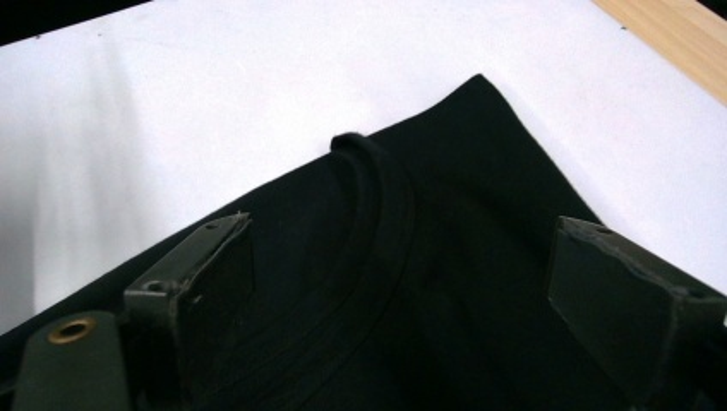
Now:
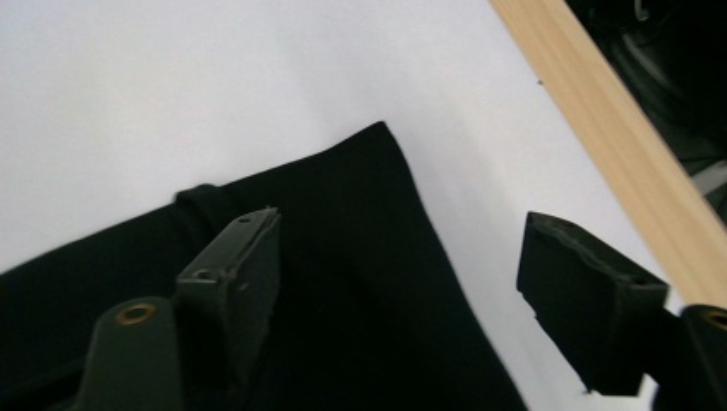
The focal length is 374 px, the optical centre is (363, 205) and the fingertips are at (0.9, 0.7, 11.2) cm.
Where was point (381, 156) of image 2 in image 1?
[486, 103]
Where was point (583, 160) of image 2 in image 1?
[685, 85]
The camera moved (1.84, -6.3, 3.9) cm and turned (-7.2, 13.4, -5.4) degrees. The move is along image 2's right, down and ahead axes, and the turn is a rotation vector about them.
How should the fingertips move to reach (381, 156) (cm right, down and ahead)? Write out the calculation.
In image 1: (486, 103)
Lens distortion: small
Corrected for the turn = (486, 103) rotated by (7.2, -13.4, 5.4) degrees = (408, 65)
Shift in y = 65 − 156 = -91 px
Pixels from centre = 65 − 205 = -140 px
Depth = (focal length × move down − pixels from centre × move ahead) ÷ shift = (374 × (-6.3) − (-140) × 3.9) ÷ (-91) = (-2356.2 − (-546)) ÷ (-91) = -1810.2 ÷ (-91) = 19.9 cm
Right of the camera = (x − centre x) × depth ÷ focal length = (381 − 363) × 19.9 ÷ 374 = 1.0 cm
Down from the camera = (y − centre y) × depth ÷ focal length = (156 − 205) × 19.9 ÷ 374 = -2.6 cm
Offset = (right, down, depth) − fingertips = (1.0, -2.6, 19.9) − (0.9, 0.7, 11.2) = (0.1, -3.3, 8.7) cm
Between the fingers? no
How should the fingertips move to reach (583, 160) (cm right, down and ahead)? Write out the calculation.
In image 1: (685, 85)
Lens distortion: small
Corrected for the turn = (685, 85) rotated by (7.2, -13.4, 5.4) degrees = (575, 78)
Shift in y = 78 − 160 = -82 px
Pixels from centre = 78 − 205 = -127 px
Depth = (focal length × move down − pixels from centre × move ahead) ÷ shift = (374 × (-6.3) − (-127) × 3.9) ÷ (-82) = (-2356.2 − (-495.3)) ÷ (-82) = -1860.9 ÷ (-82) = 22.7 cm
Right of the camera ≈ 13.5 cm
Down from the camera ≈ -2.8 cm
Offset = (right, down, depth) − fingertips = (13.5, -2.8, 22.7) − (0.9, 0.7, 11.2) = (12.6, -3.5, 11.5) cm
Between the fingers? no
